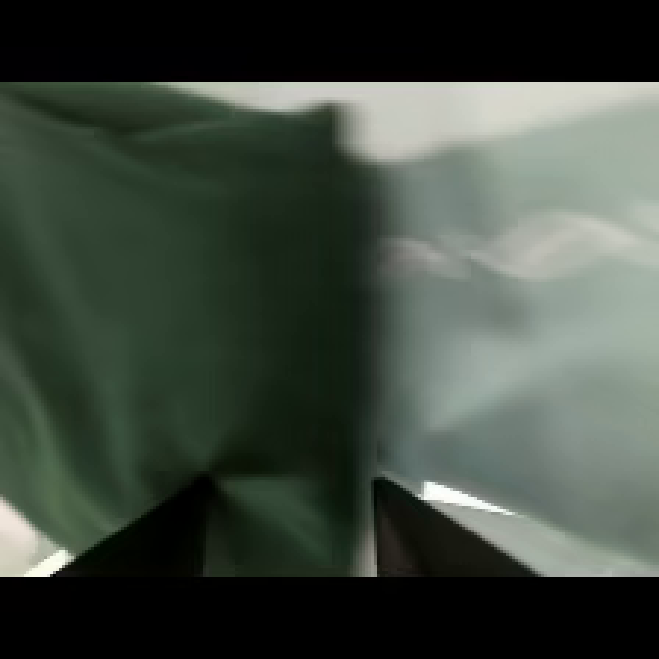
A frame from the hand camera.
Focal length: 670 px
What's the z-distance of the spot at pixel (460,413) from the camera in mm? Answer in JSON.
Answer: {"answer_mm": 170}
Please tell me the depth of the spot at pixel (498,263) as seen from the camera. (in mm) Answer in JSON.
Answer: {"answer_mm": 144}
For this image, determine the depth of the spot at pixel (592,463). (in mm) Answer in JSON.
Answer: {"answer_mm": 149}
Could you estimate how far the spot at pixel (519,278) is from the camera in mm? Answer in JSON.
Answer: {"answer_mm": 142}
Checking: how far is the spot at pixel (472,354) from my camera right now in mm? Answer in JSON.
Answer: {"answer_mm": 161}
Say which is nearer to the lens: the spot at pixel (525,166) or the spot at pixel (489,416). Answer in JSON.
Answer: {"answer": "spot at pixel (525,166)"}
